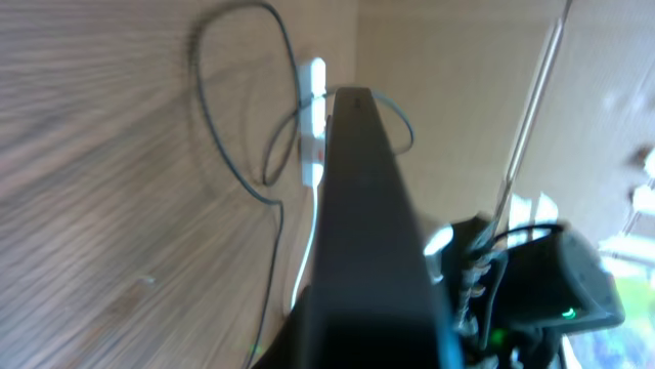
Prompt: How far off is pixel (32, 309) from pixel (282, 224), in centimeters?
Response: 34.2

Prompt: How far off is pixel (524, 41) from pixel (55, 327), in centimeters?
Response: 88.8

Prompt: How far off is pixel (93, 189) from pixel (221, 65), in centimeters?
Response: 15.8

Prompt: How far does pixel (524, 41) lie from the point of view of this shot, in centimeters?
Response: 72.5

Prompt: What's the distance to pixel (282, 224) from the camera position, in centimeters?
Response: 50.2

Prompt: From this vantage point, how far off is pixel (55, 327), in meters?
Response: 0.185

